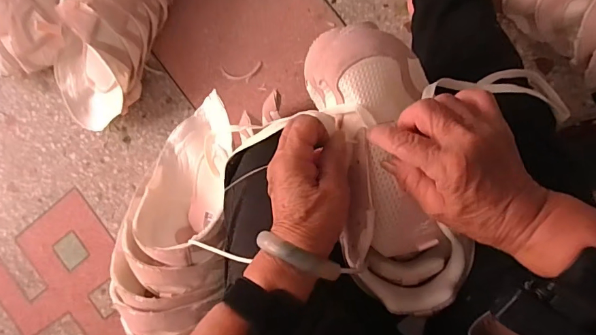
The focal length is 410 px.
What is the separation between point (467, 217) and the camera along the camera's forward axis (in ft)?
0.914

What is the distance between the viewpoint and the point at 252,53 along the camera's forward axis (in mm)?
754

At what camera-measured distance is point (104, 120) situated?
2.497ft

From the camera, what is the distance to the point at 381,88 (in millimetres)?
337

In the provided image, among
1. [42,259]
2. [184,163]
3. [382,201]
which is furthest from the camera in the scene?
[42,259]

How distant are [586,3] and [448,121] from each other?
1.337 feet

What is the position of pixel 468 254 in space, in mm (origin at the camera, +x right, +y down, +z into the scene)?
(144, 74, 349)

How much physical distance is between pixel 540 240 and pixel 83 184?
0.804m

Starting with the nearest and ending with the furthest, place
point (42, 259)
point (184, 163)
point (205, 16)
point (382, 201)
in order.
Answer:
point (382, 201)
point (184, 163)
point (205, 16)
point (42, 259)

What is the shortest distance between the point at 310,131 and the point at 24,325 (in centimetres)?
87.5

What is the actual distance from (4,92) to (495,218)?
932mm

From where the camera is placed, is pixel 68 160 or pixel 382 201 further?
pixel 68 160

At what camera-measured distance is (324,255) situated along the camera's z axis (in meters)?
0.293

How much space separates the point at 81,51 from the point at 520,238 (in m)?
0.762

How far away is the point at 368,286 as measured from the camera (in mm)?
352

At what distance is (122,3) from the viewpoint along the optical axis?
673 millimetres

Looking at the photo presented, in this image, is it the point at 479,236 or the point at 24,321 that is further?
the point at 24,321

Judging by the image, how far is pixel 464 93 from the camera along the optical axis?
12.48 inches

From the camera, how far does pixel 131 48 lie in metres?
0.692

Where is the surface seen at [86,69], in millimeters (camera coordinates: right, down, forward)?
(-385, -178, 750)

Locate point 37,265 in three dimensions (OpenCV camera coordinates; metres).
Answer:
(-0.534, 0.200, 0.848)

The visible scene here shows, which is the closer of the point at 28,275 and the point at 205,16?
the point at 205,16

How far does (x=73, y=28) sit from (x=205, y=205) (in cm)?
36.7
